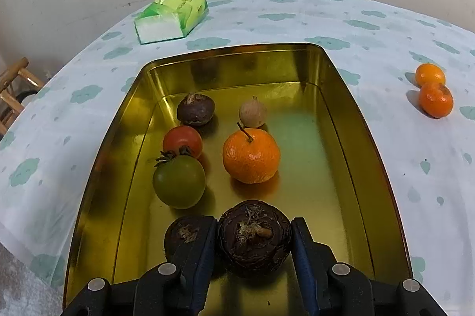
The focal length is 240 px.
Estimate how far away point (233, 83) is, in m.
0.240
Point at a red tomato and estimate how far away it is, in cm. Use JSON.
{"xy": [183, 140], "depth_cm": 17.2}
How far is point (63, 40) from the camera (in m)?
1.023
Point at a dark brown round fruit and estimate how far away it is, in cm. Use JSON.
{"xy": [253, 238], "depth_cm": 10.3}
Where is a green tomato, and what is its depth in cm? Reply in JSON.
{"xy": [179, 181], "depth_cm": 14.9}
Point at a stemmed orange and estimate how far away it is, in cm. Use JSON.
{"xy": [251, 155], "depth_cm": 15.3}
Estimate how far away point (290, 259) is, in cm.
14.0
